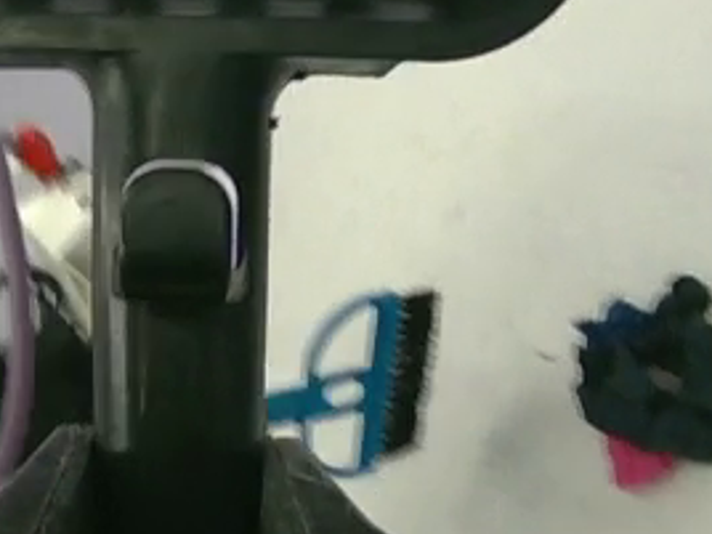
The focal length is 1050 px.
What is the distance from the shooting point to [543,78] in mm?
676

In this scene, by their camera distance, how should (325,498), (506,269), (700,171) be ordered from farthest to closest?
(506,269)
(700,171)
(325,498)

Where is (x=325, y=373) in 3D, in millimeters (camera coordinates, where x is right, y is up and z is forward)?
(-22, -73, 720)

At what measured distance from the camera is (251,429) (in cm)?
12.8

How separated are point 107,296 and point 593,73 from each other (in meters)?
0.563

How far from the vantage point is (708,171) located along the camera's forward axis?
0.577m

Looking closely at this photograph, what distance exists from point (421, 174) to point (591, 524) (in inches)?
10.61

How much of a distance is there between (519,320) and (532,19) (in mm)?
509

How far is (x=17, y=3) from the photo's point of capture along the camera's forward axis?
0.120 meters

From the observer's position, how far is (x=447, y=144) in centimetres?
71.4

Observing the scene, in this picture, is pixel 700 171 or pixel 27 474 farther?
pixel 700 171

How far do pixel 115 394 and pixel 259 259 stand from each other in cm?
2.4

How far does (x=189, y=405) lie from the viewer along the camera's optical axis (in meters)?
0.125

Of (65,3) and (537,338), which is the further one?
(537,338)

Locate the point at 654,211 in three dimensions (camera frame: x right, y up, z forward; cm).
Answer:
(15.7, 2.9, 59.0)

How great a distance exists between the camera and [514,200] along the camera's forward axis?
2.160 feet

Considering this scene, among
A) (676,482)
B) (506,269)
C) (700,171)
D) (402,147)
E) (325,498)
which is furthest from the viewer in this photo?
(402,147)

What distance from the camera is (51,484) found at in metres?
0.112

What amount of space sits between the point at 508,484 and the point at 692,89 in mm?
237

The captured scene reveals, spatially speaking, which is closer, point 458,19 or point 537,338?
point 458,19

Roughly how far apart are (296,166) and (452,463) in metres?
0.293

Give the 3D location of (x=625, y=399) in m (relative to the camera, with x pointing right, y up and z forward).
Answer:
(0.127, -0.064, 0.522)

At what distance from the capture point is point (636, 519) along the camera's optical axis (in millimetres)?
538
